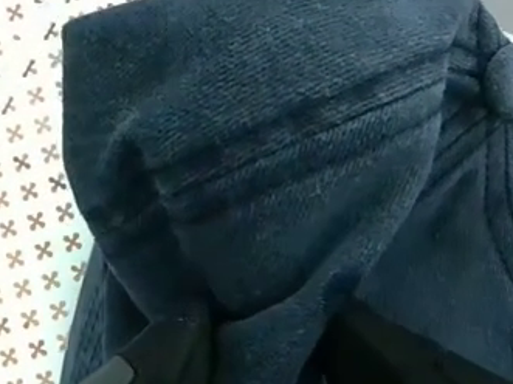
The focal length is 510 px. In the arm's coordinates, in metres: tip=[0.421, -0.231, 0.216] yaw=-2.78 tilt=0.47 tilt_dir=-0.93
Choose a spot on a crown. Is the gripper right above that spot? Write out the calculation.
Crown: pixel (267, 325)
Going straight down, the gripper lands at: (275, 319)
Offset right in the image ≈ -0.001 m
Offset up in the image ≈ 0.000 m
Image right, in the arm's axes = (cos(yaw), sin(yaw)) = (cos(-2.78), sin(-2.78)) = (-0.935, -0.354)
Image up, in the arm's axes = (-sin(yaw), cos(yaw)) = (0.354, -0.935)
Move = offset right × image right + offset up × image up = -0.001 × (-0.935, -0.354) + 0.000 × (0.354, -0.935) = (0.001, 0.000) m
Target = tip + move = (0.421, -0.231) + (0.001, 0.000) = (0.422, -0.231) m
Distance to move = √(0.001² + 0.000²) = 0.001 m
Lined up (within 0.02 m)? 0.001 < 0.02, so yes
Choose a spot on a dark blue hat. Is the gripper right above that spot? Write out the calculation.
Dark blue hat: pixel (323, 138)
Going straight down, the gripper lands at: (275, 319)
Offset right in the image ≈ 0.010 m
Offset up in the image ≈ 0.035 m
Image right, in the arm's axes = (cos(yaw), sin(yaw)) = (cos(-2.78), sin(-2.78)) = (-0.935, -0.354)
Image up, in the arm's axes = (-sin(yaw), cos(yaw)) = (0.354, -0.935)
Move = offset right × image right + offset up × image up = 0.010 × (-0.935, -0.354) + 0.035 × (0.354, -0.935) = (0.003, -0.036) m
Target = tip + move = (0.421, -0.231) + (0.003, -0.036) = (0.424, -0.267) m
Distance to move = √(0.003² + (-0.036)²) = 0.036 m
Lined up (within 0.02 m)? 0.036 ≥ 0.02, so no
